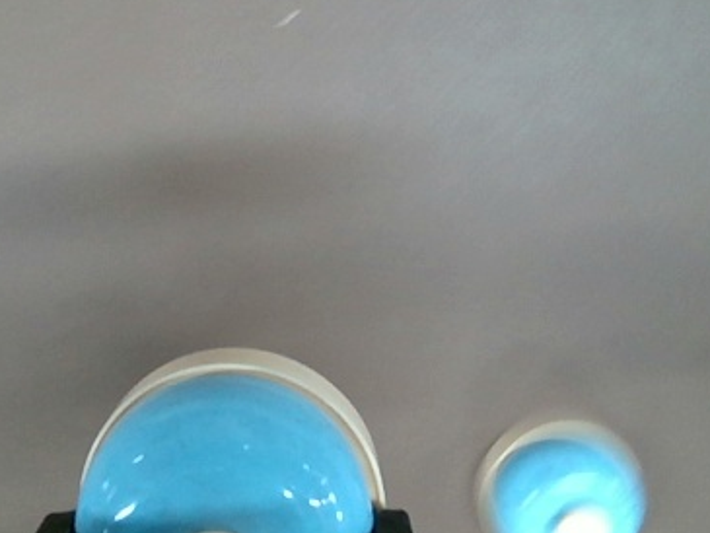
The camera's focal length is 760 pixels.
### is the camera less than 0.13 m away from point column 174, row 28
no

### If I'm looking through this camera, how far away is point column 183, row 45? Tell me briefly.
About 0.305 m from the camera.

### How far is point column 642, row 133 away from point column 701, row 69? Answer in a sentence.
They're about 0.032 m apart.

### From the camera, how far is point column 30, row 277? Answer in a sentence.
I'd say 0.321 m.

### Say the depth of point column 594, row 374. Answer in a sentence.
I'd say 0.331 m.

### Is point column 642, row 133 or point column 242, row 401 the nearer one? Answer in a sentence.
The nearer one is point column 242, row 401.

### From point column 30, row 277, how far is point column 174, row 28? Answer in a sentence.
The distance is about 0.126 m.

